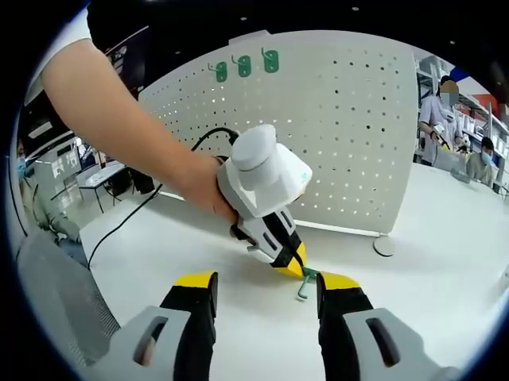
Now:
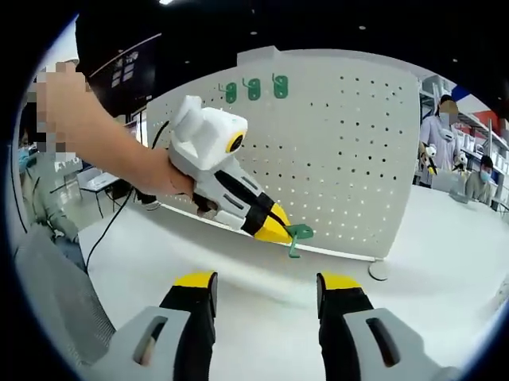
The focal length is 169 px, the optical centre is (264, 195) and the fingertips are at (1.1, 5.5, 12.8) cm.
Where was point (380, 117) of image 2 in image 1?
[376, 87]
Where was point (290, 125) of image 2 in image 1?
[283, 98]
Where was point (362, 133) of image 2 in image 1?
[358, 103]
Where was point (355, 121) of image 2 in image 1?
[351, 91]
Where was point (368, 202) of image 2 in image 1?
[369, 174]
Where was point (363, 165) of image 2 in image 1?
[361, 135]
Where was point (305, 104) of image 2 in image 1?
[297, 77]
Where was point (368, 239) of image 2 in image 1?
[371, 213]
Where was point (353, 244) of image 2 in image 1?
[356, 218]
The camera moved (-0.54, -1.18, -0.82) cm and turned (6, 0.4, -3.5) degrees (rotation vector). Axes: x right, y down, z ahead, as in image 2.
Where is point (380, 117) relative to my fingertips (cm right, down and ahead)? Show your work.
In image 1: (376, 87)
Lens distortion: too large to triangulate
Depth ≈ 19.9 cm
Right of the camera ≈ 18.4 cm
Down from the camera ≈ -12.3 cm
Offset = (right, down, depth) - fingertips = (18.4, -12.3, 19.9) - (1.1, 5.5, 12.8) = (17.3, -17.8, 7.1) cm
Would closing now pinch that exact spot? no
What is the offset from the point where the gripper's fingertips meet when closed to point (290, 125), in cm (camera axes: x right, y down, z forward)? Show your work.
In image 1: (283, 98)
Lens distortion: too large to triangulate
Depth ≈ 26.7 cm
Right of the camera ≈ 4.5 cm
Down from the camera ≈ -11.8 cm
Offset = (right, down, depth) - fingertips = (4.5, -11.8, 26.7) - (1.1, 5.5, 12.8) = (3.4, -17.3, 13.9) cm
Would closing now pinch that exact spot? no
